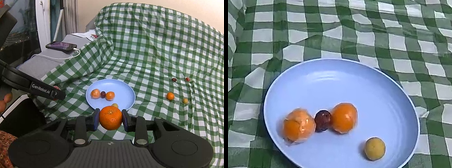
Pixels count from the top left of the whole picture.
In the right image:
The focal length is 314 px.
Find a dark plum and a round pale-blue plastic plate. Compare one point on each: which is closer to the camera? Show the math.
Dark plum: at (322, 120), depth ≈ 37.9 cm
Round pale-blue plastic plate: at (342, 82), depth ≈ 44.8 cm
Compare the depths: 37.9 < 44.8
Answer: dark plum
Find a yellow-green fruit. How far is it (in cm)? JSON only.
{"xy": [374, 148], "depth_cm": 36.7}
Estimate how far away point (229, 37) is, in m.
0.42
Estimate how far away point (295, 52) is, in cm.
48.2
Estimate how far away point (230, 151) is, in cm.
36.3
